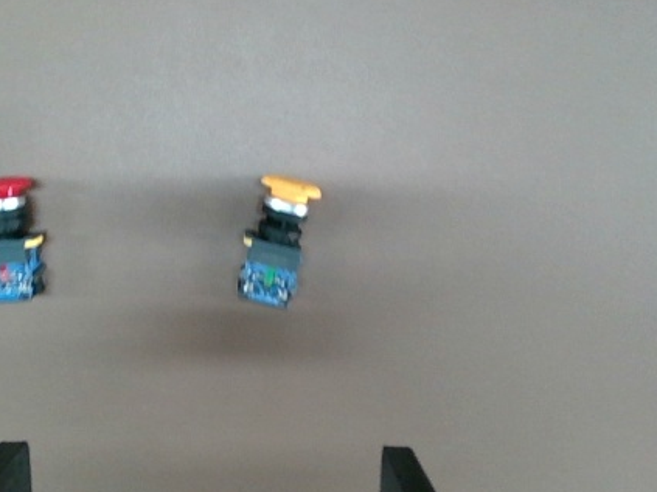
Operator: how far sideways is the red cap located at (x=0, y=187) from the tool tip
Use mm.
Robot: It comes to 141 mm left.
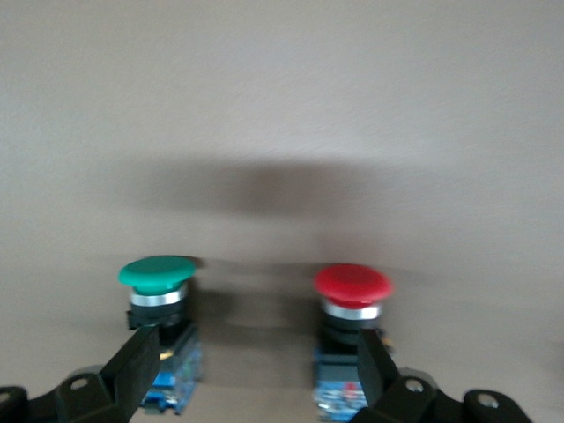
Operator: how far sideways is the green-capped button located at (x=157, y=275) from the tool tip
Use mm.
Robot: It comes to 53 mm left.
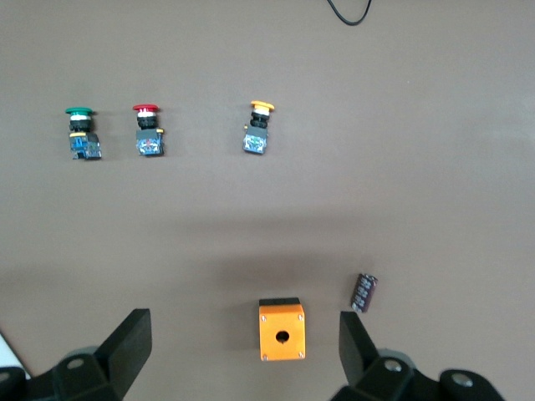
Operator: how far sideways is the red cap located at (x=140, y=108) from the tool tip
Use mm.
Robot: It comes to 187 mm left.
